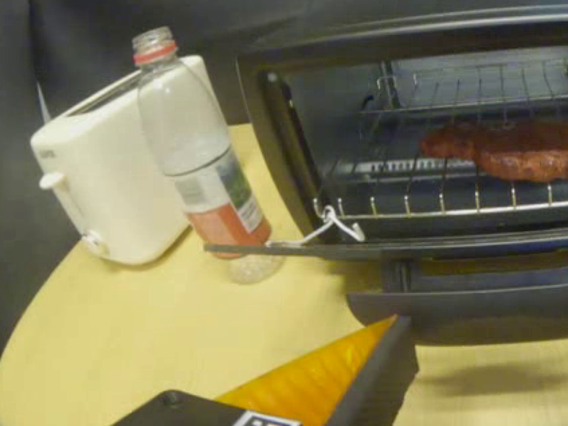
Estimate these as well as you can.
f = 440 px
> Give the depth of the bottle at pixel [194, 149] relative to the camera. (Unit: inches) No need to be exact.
Close to 13 inches.
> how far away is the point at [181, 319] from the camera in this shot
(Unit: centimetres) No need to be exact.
That's 39 centimetres.
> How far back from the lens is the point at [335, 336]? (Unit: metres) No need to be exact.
Looks like 0.31 metres.
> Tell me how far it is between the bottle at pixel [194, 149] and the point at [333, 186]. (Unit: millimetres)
Somewhere around 115 millimetres.
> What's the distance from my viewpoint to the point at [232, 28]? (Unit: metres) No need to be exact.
Somewhere near 0.63 metres.
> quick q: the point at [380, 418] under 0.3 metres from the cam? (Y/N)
Y
